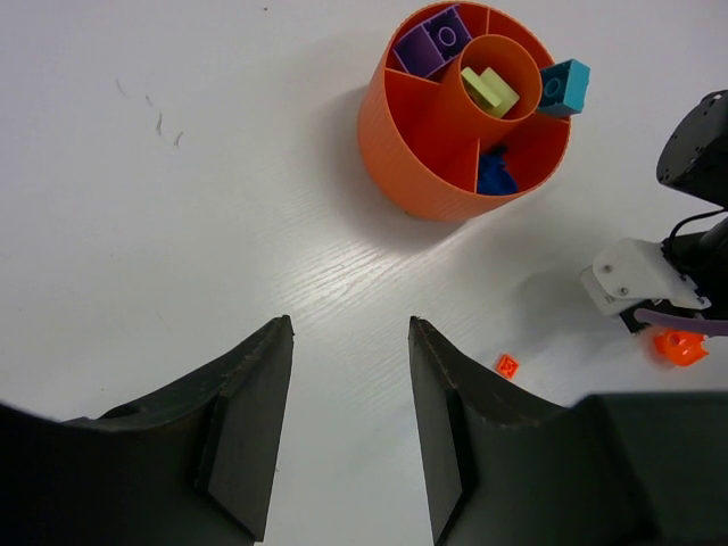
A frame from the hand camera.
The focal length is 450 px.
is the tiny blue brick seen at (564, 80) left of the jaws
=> no
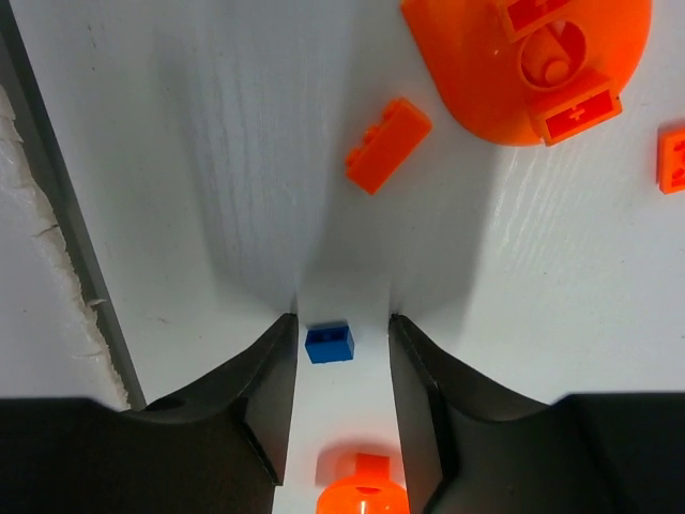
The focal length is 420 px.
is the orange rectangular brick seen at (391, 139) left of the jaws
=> no
